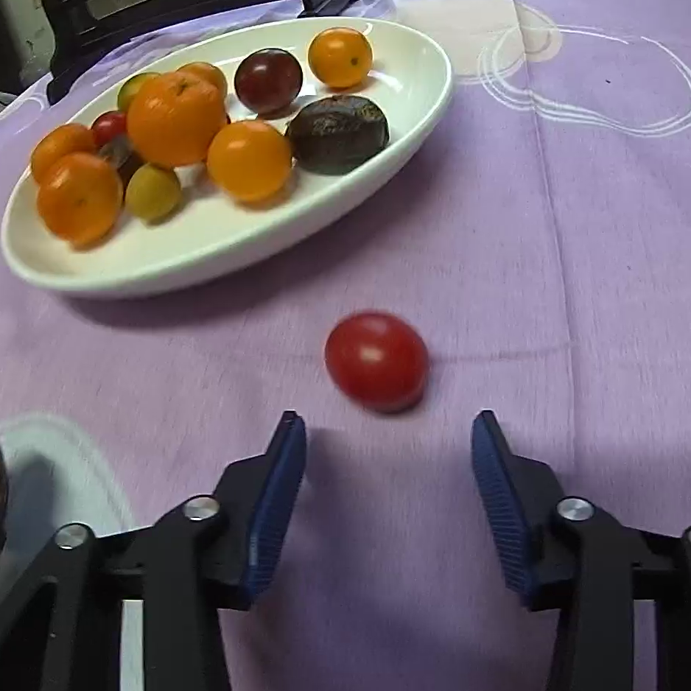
depth from camera, the dark brown round fruit seen at x=267, y=80 vs the white oval plate seen at x=250, y=236: farther
The side of the image the dark brown round fruit seen at x=267, y=80 must move toward to reach the red cherry tomato seen at x=377, y=359 is the right.
The photo shows the red cherry tomato seen at x=377, y=359, relative to the yellow-orange tomato seen at x=250, y=157, on the right.
Considering only the image's vertical axis, the way the red cherry tomato seen at x=377, y=359 lies from the dark brown round fruit seen at x=267, y=80 is down.
For the red cherry tomato seen at x=377, y=359 to end up where the white oval plate seen at x=250, y=236 is, the camera-frame move is 0.04m to the left, 0.03m up and 0.01m forward.
Toward the yellow-orange tomato seen at x=250, y=157, the red cherry tomato seen at x=377, y=359 must move in the image in this vertical direction: up.
